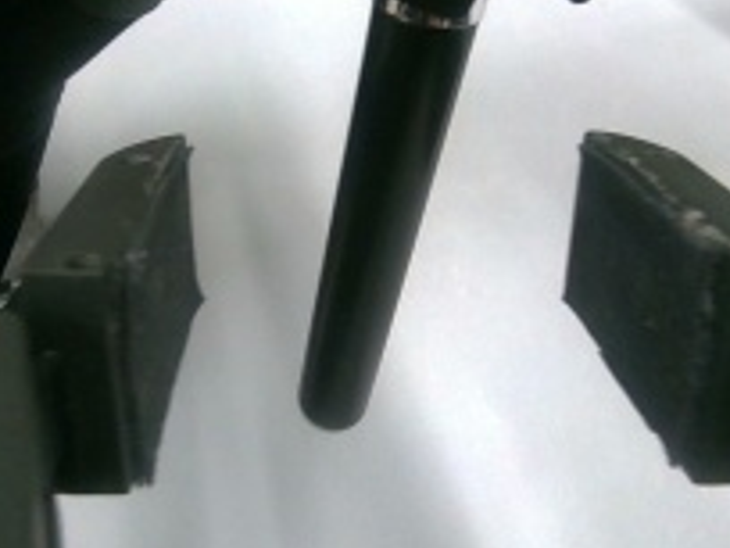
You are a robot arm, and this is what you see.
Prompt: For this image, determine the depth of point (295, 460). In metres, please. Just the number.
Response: 0.210

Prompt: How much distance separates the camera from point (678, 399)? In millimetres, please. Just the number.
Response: 87

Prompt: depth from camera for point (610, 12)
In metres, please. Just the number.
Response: 0.315

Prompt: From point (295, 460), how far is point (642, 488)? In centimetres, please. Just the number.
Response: 8.6

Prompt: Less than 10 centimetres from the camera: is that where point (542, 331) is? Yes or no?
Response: no

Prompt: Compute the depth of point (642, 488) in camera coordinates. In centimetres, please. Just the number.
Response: 18.4

